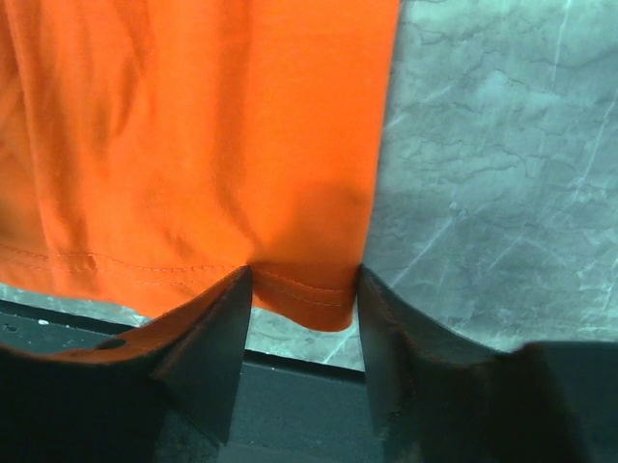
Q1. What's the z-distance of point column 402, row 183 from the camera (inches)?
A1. Point column 402, row 183 sits about 5.1 in away.

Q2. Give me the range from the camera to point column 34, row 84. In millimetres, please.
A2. Depth: 126 mm.

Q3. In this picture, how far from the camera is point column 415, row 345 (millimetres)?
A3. About 74 mm from the camera.

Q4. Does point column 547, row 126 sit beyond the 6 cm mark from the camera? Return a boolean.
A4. True

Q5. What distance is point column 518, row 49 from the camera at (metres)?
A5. Roughly 0.104 m.

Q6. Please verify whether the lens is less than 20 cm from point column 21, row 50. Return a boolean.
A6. True

